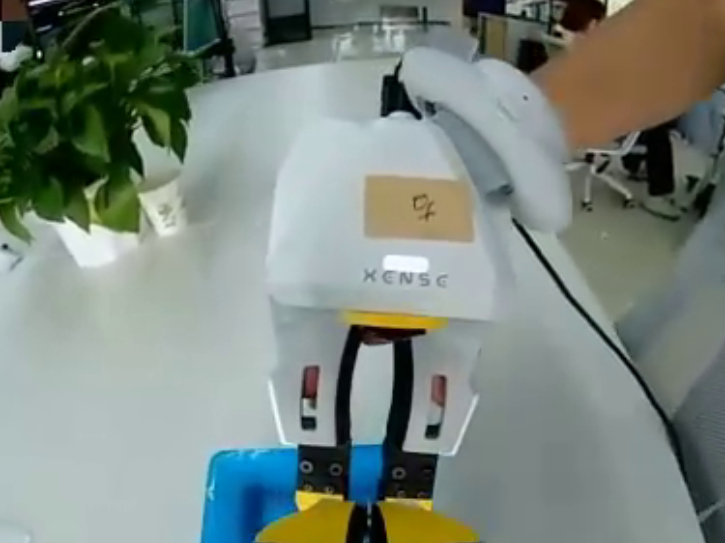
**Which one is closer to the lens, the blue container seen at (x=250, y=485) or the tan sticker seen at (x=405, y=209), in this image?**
The tan sticker.

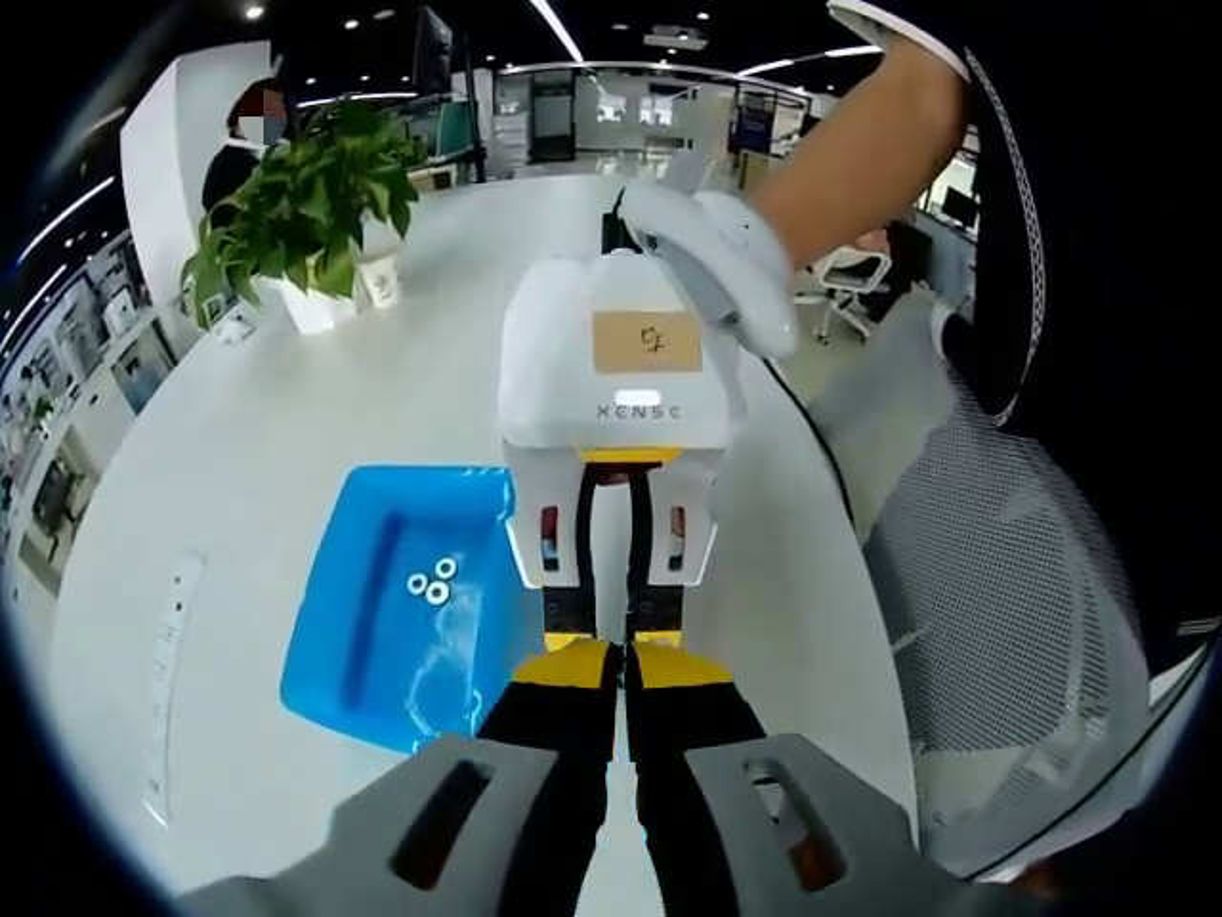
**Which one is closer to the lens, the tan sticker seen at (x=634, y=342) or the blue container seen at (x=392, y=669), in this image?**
The tan sticker.

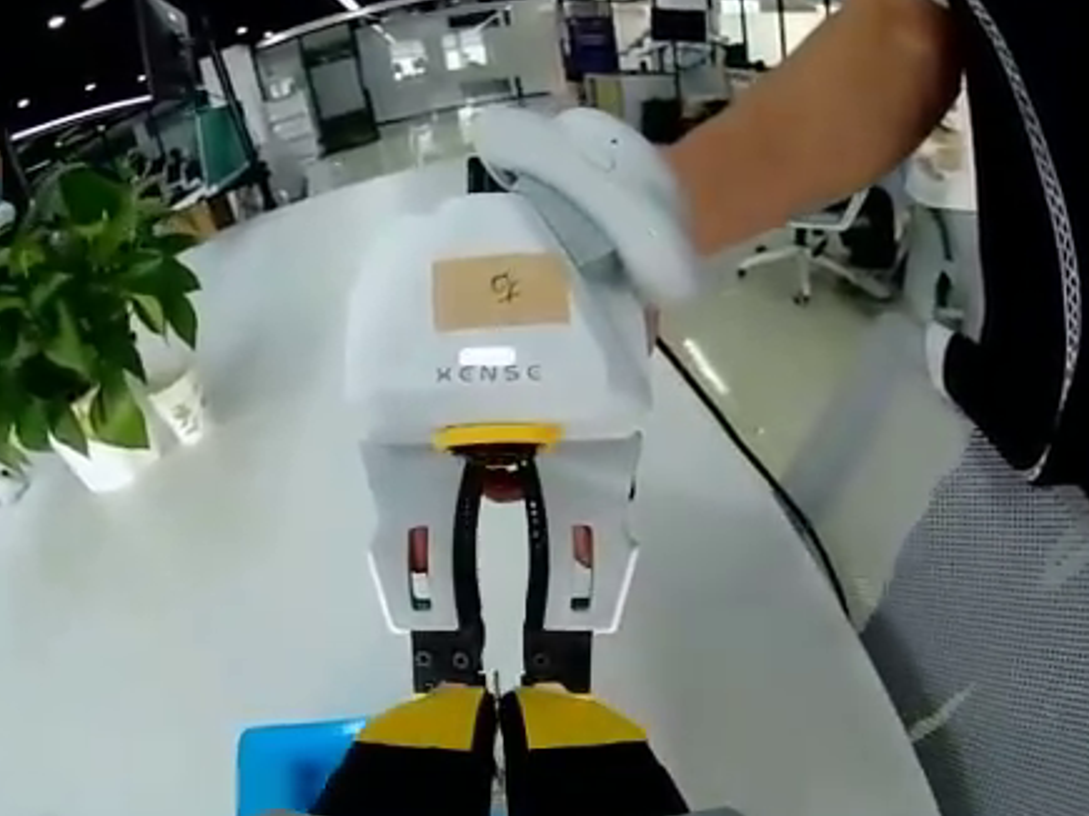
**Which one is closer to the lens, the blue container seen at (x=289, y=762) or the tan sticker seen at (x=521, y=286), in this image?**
The tan sticker.

